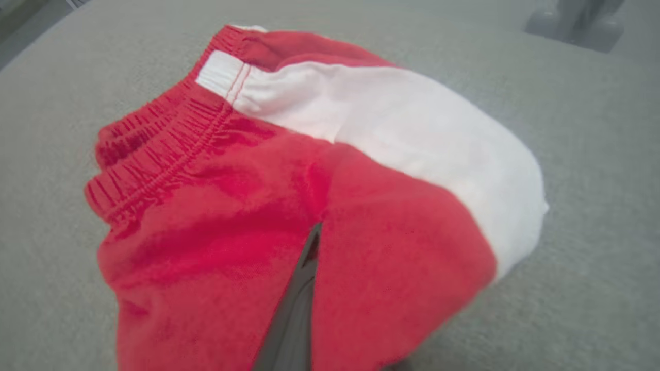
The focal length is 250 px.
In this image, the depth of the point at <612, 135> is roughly twelve centimetres.
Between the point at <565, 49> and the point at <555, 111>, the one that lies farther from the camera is the point at <565, 49>.
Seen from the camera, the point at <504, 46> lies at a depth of seventeen centimetres.
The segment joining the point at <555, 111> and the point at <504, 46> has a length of seven centimetres.
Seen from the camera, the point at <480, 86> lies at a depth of sixteen centimetres.
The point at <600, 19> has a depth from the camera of thirty centimetres.
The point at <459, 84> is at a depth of sixteen centimetres.
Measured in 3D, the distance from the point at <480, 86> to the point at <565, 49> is seven centimetres.
